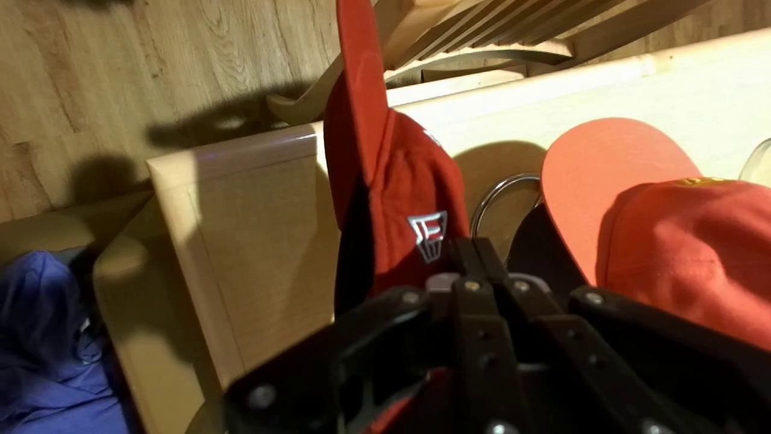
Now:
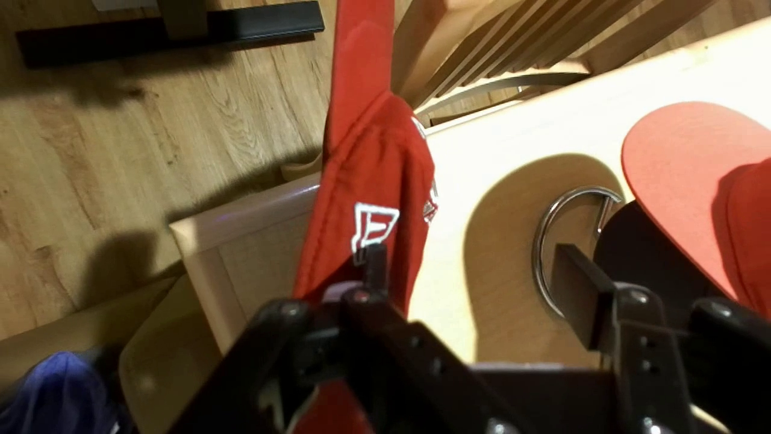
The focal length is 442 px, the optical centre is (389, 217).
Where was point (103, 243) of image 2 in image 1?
[82, 147]
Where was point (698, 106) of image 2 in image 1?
[626, 124]
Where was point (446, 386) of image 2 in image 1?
on the gripper
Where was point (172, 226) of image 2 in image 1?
[149, 162]
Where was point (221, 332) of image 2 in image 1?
[185, 260]
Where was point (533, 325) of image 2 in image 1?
hidden
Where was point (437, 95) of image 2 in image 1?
[420, 58]
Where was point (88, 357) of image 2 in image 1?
[64, 258]
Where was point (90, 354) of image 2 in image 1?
[66, 255]
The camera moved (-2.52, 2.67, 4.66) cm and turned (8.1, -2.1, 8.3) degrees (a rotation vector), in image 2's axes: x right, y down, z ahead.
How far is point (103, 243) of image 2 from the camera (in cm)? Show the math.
Same point in image 1: (82, 147)
Lens distortion: small
Corrected for the turn = (82, 147) rotated by (-8.1, 2.1, -8.3) degrees = (105, 253)
Parallax in y = 253 - 243 = 10 px
Pixels from centre = 253 - 217 = 36 px
Depth = (focal length * move down - pixels from centre * move ahead) / parallax = (442 * 2.67 - 36 * 4.66) / 10 = (1180.14 - 167.76) / 10 = 1012.38 / 10 = 101.2 cm
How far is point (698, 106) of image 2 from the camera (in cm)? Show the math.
Same point in image 1: (626, 124)
Lens distortion: small
Corrected for the turn = (626, 124) rotated by (-8.1, 2.1, -8.3) degrees = (630, 152)
Parallax in x = 630 - 698 = -68 px
Pixels from centre = 630 - 389 = 241 px
Depth = (focal length * move right - pixels from centre * move ahead) / parallax = (442 * (-2.52) - 241 * 4.66) / (-68) = (-1113.84 - 1123.06) / (-68) = -2236.9 / (-68) = 32.9 cm
